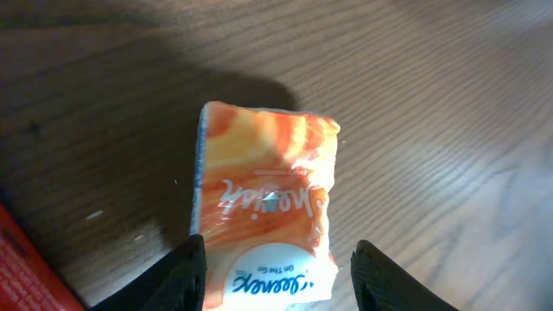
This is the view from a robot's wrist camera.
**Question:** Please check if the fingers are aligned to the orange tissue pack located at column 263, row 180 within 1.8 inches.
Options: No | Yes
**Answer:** Yes

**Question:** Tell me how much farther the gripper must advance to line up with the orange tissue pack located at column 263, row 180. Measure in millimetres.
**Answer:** 15 millimetres

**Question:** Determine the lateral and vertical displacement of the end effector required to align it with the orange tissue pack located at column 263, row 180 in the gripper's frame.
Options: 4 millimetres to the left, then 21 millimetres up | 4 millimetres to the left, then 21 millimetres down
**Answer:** 4 millimetres to the left, then 21 millimetres up

